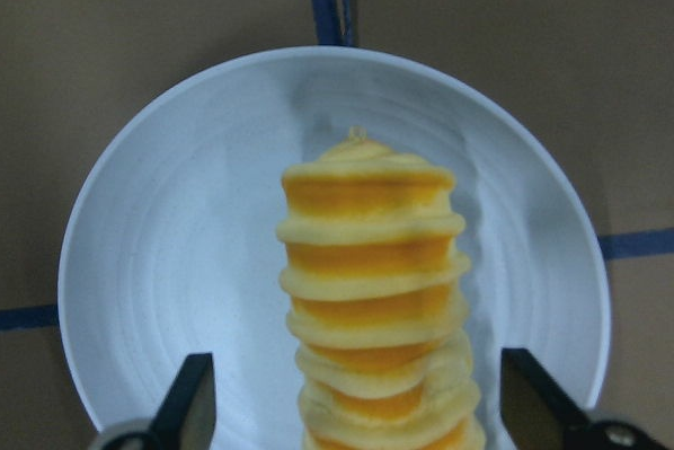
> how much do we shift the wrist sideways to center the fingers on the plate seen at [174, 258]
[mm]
Left by 72 millimetres.
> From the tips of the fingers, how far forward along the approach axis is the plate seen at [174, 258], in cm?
6.3 centimetres.
